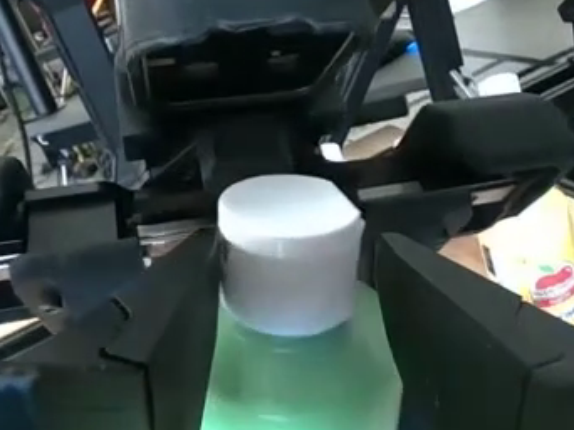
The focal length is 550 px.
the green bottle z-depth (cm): 9.8
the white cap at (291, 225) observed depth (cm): 9.8
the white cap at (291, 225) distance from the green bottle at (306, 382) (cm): 2.8
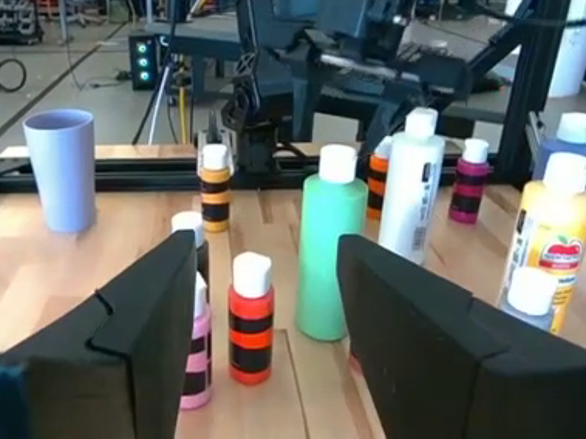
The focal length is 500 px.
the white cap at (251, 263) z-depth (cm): 35.2
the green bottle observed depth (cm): 38.4
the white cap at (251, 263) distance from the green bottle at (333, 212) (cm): 7.9
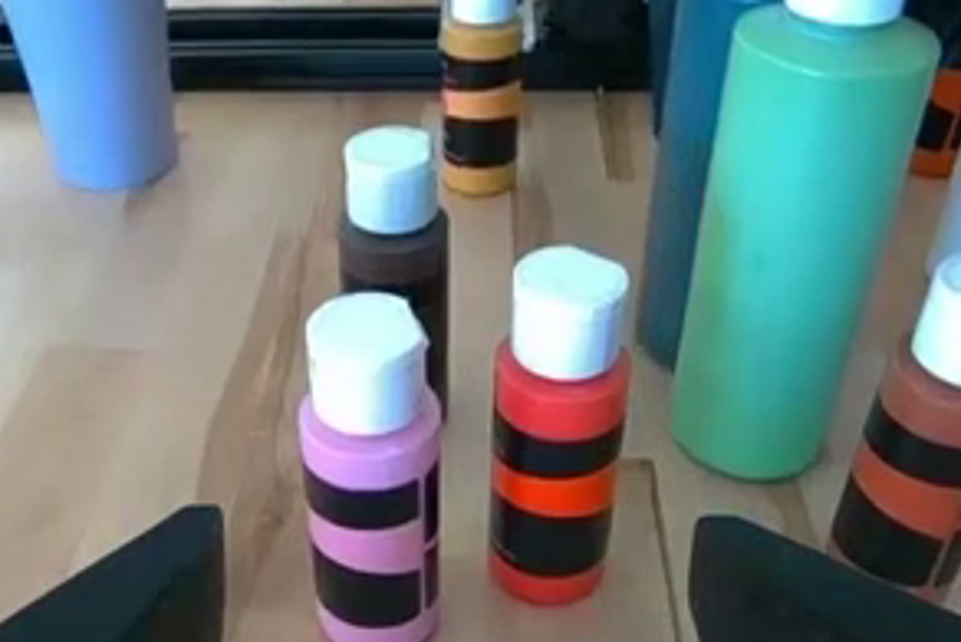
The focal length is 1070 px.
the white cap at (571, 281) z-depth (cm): 24.8
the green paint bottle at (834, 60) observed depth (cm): 25.4
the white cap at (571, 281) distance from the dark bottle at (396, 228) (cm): 7.4
